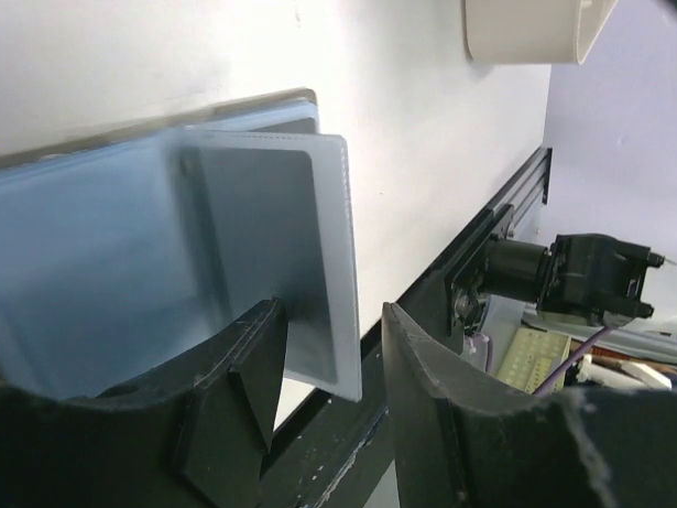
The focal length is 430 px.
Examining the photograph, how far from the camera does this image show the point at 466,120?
35.9 cm

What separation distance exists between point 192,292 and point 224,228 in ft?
0.08

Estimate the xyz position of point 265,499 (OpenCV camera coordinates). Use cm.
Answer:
(-4.0, 13.5, 23.3)

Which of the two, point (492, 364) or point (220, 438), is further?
point (492, 364)

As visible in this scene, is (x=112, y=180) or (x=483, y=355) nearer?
(x=112, y=180)

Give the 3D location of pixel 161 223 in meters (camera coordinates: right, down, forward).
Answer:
(-0.056, -0.010, 0.137)

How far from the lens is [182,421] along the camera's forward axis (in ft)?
0.19

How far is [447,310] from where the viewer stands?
40.4cm

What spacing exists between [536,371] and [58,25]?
709mm

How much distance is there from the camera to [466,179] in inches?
15.33

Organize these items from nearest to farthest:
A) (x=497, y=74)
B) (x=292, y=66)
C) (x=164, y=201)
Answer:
(x=164, y=201)
(x=292, y=66)
(x=497, y=74)

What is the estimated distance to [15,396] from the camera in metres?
0.04

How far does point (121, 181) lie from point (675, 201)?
0.72 m

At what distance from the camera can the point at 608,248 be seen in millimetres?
379

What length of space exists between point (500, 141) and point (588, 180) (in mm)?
291

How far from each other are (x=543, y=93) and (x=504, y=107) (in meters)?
0.18

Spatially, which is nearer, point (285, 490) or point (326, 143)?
point (326, 143)

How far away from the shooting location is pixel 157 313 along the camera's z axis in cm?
14.2

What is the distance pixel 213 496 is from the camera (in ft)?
0.24

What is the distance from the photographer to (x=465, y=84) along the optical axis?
1.117ft

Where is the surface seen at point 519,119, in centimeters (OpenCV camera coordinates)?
(20.8, -15.4, 49.2)

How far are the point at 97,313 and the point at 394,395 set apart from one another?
8.8 cm

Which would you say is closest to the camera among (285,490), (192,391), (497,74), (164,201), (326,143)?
(192,391)
